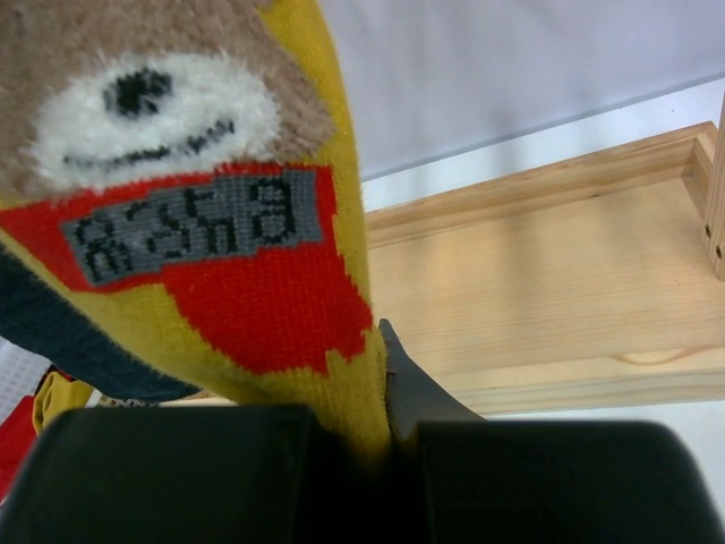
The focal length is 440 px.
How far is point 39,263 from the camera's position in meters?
0.059

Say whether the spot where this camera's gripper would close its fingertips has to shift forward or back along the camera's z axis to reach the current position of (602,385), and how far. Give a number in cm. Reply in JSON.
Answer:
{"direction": "forward", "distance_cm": 16.1}

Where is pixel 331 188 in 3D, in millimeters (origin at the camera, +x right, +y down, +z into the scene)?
(-5, -12, 62)

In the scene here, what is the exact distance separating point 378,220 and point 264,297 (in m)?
0.464

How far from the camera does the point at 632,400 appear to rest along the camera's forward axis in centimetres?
32.2

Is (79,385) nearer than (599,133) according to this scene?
Yes

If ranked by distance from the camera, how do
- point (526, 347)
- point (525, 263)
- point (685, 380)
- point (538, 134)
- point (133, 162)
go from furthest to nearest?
1. point (538, 134)
2. point (525, 263)
3. point (526, 347)
4. point (685, 380)
5. point (133, 162)

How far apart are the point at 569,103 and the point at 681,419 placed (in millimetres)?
410

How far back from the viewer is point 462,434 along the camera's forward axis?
3.3cm

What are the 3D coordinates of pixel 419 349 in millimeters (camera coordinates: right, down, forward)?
(50, 75, 435)

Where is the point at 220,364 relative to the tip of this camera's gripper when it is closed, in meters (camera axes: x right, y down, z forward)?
(-0.023, -0.006, -0.084)

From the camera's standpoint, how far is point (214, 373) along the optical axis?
0.066m

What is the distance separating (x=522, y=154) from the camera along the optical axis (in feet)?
1.817

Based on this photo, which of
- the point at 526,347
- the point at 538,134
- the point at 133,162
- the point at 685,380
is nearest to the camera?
the point at 133,162

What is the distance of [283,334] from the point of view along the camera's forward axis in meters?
0.065

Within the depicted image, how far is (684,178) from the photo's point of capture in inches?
16.51

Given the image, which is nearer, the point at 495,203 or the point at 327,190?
the point at 327,190

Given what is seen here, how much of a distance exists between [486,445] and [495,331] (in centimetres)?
39.6

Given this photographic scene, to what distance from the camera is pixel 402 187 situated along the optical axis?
24.32 inches

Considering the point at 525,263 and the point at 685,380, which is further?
the point at 525,263

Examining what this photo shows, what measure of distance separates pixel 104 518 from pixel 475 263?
46.0cm

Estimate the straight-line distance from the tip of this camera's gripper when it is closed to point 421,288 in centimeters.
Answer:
33.7

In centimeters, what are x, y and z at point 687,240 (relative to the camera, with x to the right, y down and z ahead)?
(27.9, -2.8, 38.3)

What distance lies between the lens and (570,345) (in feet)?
1.222

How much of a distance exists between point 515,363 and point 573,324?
0.060 m

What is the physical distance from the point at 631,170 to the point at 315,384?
1.514 ft

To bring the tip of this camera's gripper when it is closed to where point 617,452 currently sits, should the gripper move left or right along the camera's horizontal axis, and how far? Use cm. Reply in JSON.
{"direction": "right", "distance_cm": 1.7}
